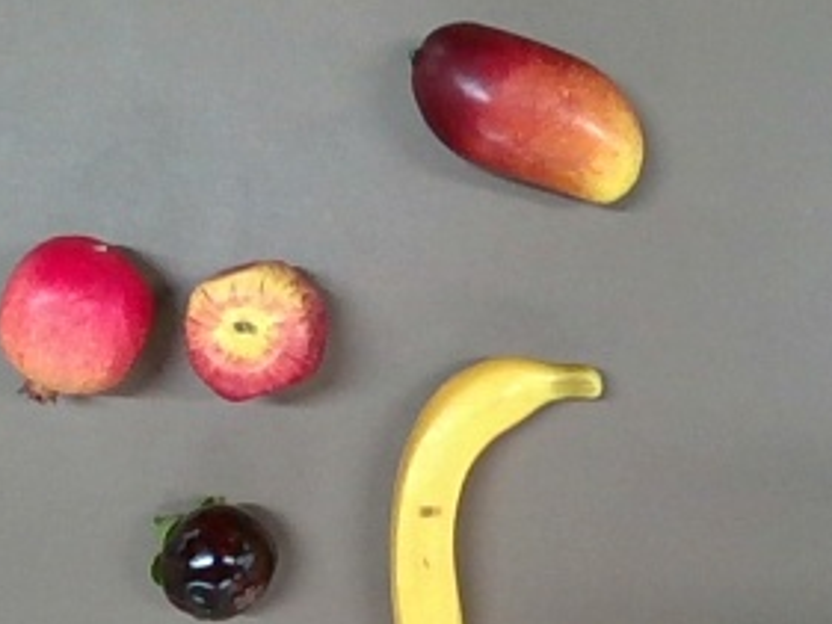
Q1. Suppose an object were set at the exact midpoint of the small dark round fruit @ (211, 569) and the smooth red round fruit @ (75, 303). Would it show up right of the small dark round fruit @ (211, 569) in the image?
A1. no

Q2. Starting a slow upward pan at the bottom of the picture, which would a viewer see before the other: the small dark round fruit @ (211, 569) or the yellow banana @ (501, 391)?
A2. the small dark round fruit

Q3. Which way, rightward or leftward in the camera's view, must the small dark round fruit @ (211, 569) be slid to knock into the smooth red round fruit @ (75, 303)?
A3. leftward

